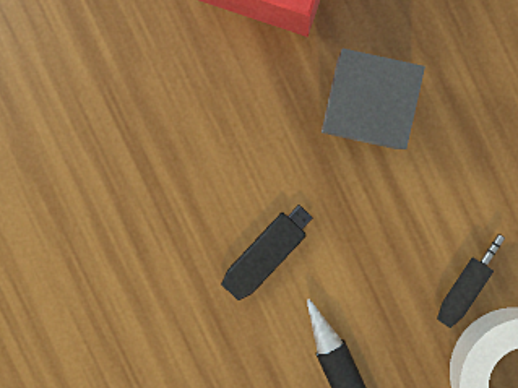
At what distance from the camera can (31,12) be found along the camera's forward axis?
306 millimetres

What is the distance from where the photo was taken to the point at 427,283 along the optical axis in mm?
304

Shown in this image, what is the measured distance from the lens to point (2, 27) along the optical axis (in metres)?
0.307

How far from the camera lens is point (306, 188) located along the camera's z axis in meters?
0.304

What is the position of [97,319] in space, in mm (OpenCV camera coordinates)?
(-68, 53, 312)

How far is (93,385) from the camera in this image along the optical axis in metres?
0.314

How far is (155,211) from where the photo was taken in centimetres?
30.8

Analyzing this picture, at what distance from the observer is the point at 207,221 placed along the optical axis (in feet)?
1.008

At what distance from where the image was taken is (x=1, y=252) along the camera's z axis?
12.31 inches

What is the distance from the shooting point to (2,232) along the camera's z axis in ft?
1.024
